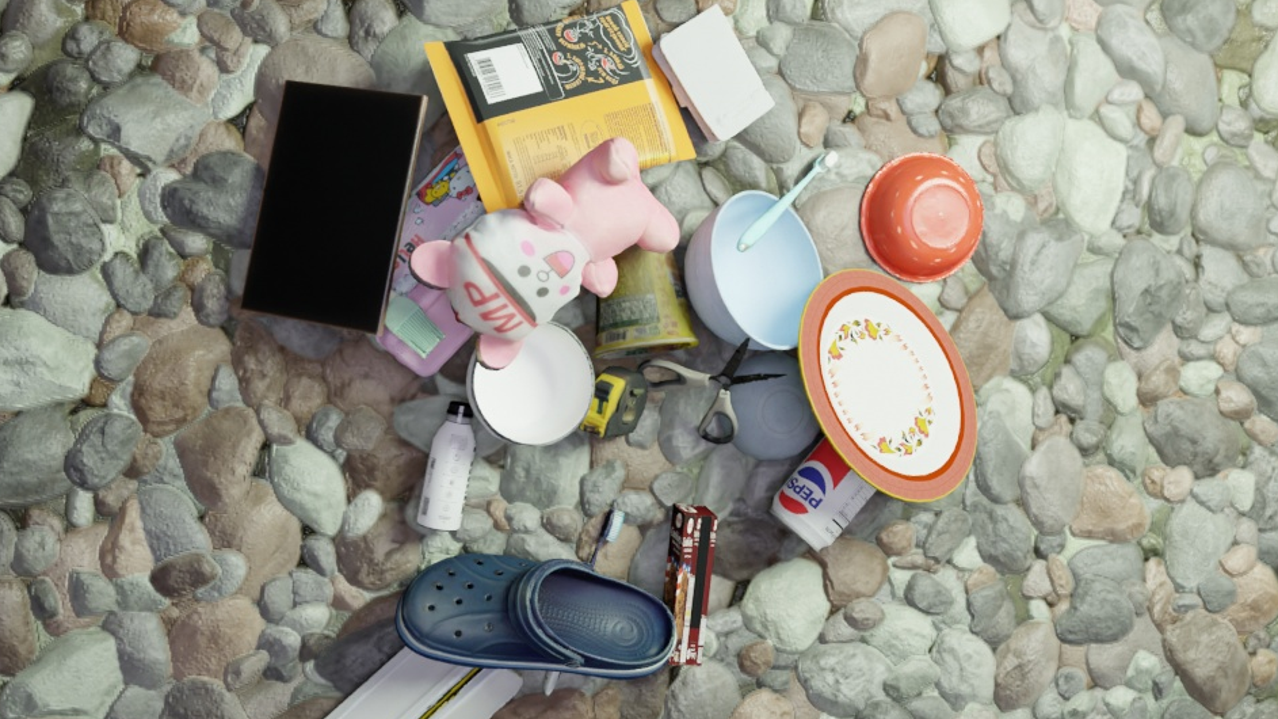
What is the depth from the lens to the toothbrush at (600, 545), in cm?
118.0
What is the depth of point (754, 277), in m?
1.11
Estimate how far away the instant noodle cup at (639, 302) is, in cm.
114.2
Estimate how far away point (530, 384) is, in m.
1.09
